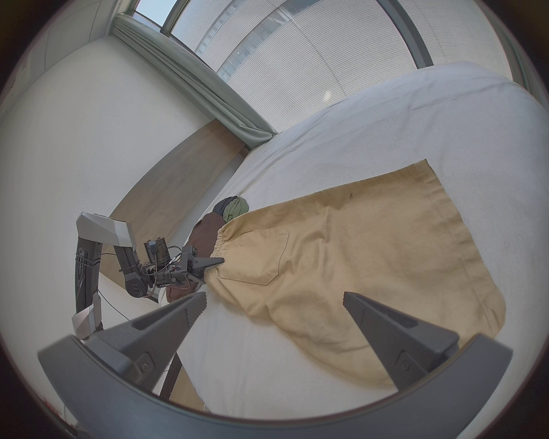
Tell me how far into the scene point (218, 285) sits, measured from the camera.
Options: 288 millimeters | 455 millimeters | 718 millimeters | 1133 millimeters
288 millimeters
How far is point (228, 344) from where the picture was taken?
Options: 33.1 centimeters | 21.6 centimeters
21.6 centimeters
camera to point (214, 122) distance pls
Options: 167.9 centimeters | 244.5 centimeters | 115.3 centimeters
115.3 centimeters
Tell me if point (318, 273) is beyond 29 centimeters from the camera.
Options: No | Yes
No
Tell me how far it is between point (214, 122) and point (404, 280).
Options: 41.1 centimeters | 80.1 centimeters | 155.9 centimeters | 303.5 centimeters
155.9 centimeters
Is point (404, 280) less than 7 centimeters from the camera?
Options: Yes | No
No
